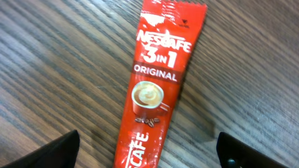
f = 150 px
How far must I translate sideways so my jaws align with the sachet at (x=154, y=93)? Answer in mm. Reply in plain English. Estimate: 4 millimetres right.
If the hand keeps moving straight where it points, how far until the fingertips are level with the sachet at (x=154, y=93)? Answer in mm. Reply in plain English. Something like 6 millimetres.
